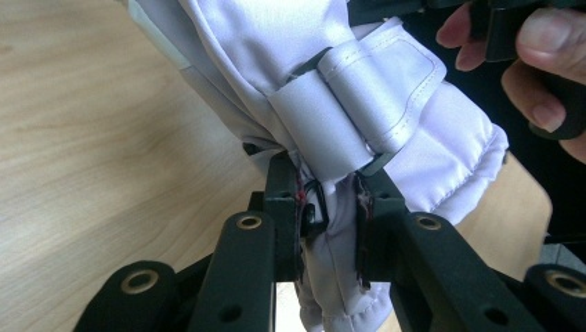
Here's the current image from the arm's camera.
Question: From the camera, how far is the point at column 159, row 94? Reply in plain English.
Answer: It's 0.220 m away.

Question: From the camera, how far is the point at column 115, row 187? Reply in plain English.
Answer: It's 0.181 m away.

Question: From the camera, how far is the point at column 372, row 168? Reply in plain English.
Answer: It's 0.087 m away.

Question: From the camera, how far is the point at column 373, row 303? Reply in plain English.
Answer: It's 0.097 m away.

